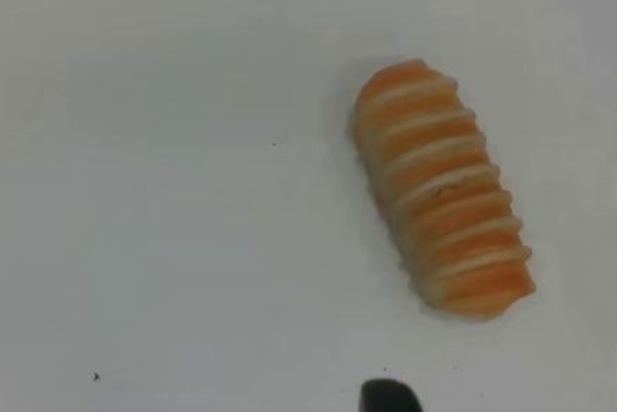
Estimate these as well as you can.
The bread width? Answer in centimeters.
6.2
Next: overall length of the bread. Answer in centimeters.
14.5
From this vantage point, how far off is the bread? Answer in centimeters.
44.5
